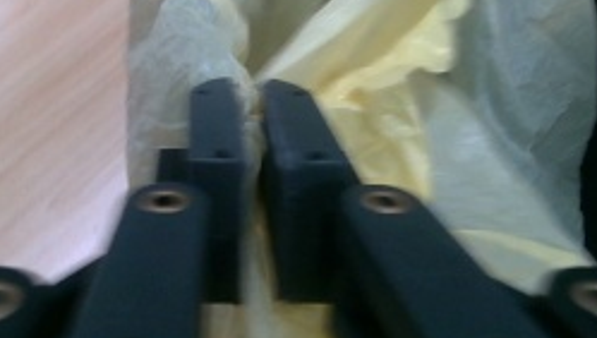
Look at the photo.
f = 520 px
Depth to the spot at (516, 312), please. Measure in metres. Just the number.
0.062

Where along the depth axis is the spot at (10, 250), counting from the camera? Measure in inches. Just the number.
13.4

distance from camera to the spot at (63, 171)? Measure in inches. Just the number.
14.7

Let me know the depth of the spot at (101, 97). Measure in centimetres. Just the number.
41.0

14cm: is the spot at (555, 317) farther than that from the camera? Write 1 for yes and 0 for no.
0

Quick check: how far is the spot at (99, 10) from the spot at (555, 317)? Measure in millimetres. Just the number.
463

